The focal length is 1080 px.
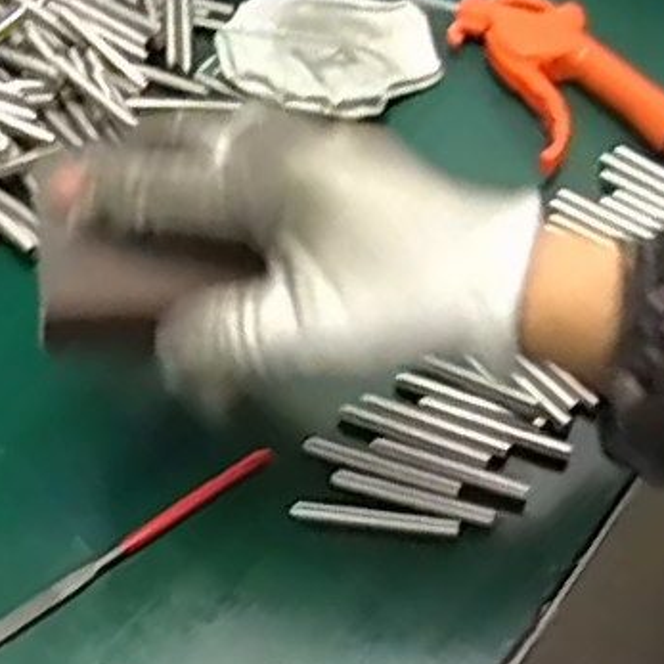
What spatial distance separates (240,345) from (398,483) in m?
0.115

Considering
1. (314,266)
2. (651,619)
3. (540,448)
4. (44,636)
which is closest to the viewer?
(314,266)

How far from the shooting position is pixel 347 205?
30.2 cm

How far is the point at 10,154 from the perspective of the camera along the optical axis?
1.601 ft

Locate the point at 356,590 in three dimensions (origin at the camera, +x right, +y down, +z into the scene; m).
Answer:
(0.008, 0.088, 0.371)

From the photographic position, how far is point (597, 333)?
300mm

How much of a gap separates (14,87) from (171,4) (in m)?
0.117

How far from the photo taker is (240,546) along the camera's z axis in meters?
0.375

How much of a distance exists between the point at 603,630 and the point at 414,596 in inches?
26.95

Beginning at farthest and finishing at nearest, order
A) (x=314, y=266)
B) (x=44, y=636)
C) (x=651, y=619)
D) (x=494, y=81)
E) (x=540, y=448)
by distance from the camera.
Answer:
(x=651, y=619) > (x=494, y=81) > (x=540, y=448) > (x=44, y=636) > (x=314, y=266)

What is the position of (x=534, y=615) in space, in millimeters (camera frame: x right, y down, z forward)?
(67, 94, 365)

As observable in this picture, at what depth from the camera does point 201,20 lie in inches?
22.79

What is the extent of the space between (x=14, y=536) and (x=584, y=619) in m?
0.738

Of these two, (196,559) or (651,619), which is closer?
(196,559)

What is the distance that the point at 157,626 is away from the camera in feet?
1.169

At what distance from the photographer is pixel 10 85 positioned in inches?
19.89

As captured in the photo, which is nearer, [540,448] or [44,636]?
[44,636]

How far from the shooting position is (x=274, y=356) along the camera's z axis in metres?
0.299

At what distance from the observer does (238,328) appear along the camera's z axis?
1.004 ft

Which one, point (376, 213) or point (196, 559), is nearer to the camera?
point (376, 213)

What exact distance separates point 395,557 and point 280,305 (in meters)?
0.124

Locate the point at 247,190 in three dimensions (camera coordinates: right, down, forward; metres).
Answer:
(-0.024, -0.040, 0.304)

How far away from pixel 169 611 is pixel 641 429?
0.164m
